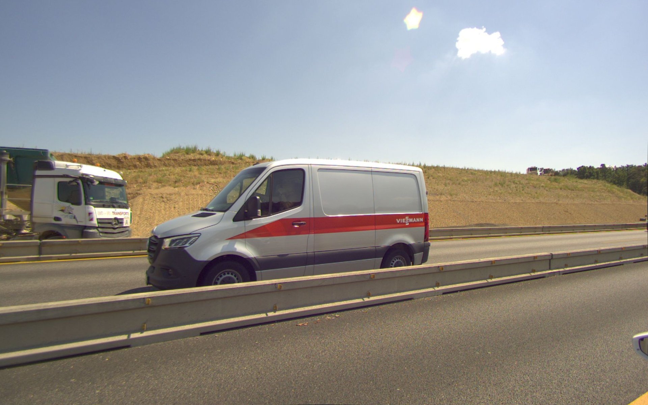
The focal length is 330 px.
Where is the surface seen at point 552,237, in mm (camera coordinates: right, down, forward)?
(11229, 1537, 16466)

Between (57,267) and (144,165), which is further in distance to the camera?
(144,165)

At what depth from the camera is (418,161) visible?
7575 cm

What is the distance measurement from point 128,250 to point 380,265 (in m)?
7.44

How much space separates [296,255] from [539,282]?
4963 millimetres

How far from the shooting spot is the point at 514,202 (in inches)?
2567

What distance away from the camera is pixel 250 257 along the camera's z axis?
4.97 m

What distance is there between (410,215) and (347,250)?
5.31 feet

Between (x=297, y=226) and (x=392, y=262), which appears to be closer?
(x=297, y=226)

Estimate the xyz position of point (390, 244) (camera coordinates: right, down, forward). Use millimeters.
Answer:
(1224, 715, 6330)

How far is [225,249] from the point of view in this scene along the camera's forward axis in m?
5.06

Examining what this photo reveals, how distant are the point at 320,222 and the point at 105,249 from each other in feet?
23.5

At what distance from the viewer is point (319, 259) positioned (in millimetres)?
5450

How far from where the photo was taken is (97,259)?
855cm

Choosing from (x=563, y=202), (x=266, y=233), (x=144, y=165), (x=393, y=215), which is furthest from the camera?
(x=563, y=202)

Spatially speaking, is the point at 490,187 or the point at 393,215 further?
the point at 490,187

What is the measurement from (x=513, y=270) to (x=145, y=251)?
9.66 metres

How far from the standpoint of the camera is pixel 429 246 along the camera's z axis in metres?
7.17

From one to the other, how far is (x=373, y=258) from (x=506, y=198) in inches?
2723

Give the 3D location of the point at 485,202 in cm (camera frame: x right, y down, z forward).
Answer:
(2877, -40, 6015)

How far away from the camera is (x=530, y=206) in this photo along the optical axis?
65653 mm

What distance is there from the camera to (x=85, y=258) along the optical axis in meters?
8.59

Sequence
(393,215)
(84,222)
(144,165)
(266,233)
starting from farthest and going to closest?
(144,165) → (84,222) → (393,215) → (266,233)
